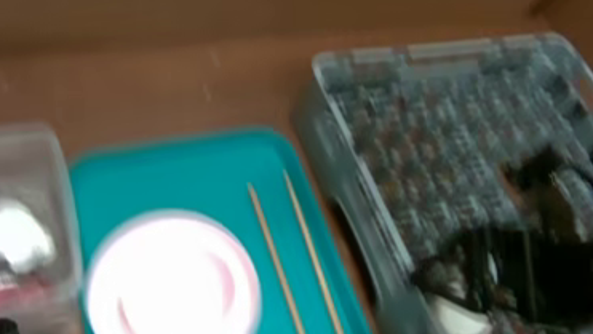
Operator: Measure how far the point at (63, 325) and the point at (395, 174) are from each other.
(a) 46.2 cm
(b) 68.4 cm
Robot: a
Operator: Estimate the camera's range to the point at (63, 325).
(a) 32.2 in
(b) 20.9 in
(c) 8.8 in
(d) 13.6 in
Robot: b
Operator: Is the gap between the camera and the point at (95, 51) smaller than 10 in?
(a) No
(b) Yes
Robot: a
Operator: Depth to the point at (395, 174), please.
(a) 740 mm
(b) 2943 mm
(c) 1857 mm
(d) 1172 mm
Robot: a
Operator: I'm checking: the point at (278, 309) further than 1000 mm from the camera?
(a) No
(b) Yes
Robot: a
